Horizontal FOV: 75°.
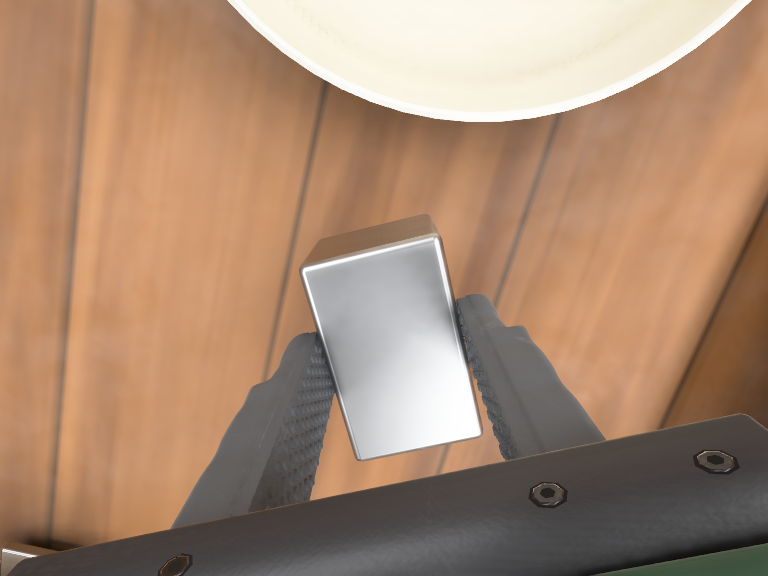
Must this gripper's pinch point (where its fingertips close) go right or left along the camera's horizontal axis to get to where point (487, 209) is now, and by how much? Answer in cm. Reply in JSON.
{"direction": "right", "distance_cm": 5.2}

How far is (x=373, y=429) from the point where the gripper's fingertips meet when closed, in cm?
3.2

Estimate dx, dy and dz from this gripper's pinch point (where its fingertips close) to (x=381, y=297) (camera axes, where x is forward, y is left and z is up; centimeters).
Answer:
(-1.4, 0.5, 1.7)

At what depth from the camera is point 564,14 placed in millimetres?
228

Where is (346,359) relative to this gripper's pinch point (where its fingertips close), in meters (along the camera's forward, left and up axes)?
(-0.007, 0.017, -0.005)

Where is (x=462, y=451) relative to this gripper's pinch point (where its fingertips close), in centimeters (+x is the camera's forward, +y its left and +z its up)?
(12.8, -4.5, -8.1)

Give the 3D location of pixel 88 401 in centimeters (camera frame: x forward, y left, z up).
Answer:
(30.7, 18.1, -7.0)

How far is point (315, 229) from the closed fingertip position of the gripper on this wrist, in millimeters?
113

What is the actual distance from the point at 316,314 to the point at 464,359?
0.05 meters

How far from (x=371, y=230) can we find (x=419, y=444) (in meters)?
0.09

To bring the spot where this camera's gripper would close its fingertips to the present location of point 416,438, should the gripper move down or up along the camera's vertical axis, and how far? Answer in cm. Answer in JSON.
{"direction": "down", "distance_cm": 3.5}

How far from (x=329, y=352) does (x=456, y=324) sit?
0.05 metres

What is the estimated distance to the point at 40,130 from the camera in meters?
0.26

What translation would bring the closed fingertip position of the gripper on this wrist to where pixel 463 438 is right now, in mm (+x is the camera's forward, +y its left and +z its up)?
(1, -26, -35)

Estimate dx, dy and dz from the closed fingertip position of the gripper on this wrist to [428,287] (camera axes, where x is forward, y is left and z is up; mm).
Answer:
(-15, -11, 21)

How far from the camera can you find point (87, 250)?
0.28m

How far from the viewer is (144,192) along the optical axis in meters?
0.27

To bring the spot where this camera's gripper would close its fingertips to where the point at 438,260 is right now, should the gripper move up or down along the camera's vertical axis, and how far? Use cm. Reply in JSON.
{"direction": "up", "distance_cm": 3.0}

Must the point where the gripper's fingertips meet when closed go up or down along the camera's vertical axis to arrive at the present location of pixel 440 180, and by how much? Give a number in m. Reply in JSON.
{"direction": "up", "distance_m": 0.078}

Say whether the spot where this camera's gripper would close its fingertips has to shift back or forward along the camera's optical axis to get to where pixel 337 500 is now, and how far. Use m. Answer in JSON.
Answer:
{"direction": "back", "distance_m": 0.112}
